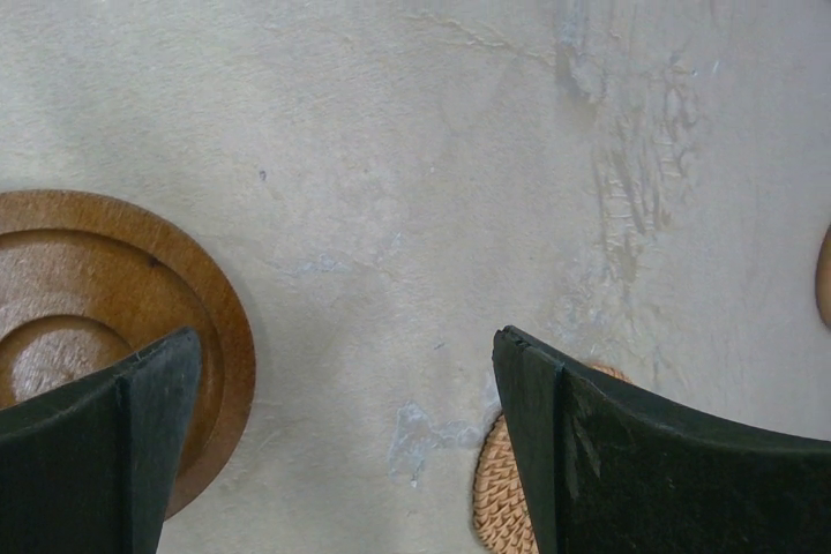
How far across, left or right, is the wooden coaster at 34,282 from the jaws?
(1) left by 87 mm
(2) right by 87 mm
1
Along the approach vector, what's the offset from the TCP to the wooden coaster at 34,282 in mm?
6 mm
